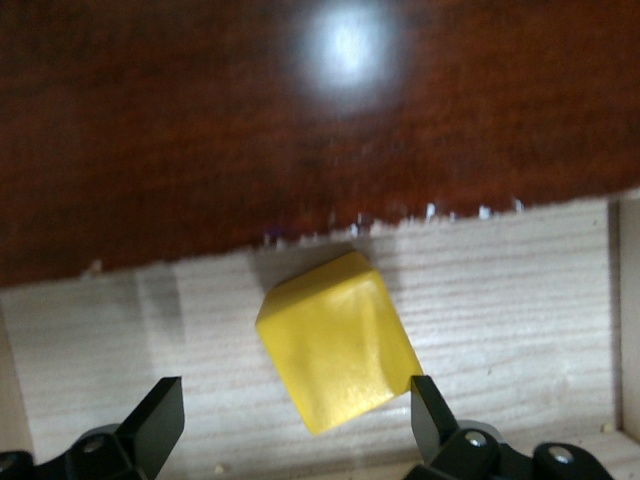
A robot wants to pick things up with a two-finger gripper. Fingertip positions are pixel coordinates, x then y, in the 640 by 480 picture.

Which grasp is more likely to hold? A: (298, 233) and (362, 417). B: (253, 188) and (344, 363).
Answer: A

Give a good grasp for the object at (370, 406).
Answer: [[262, 361], [409, 290]]

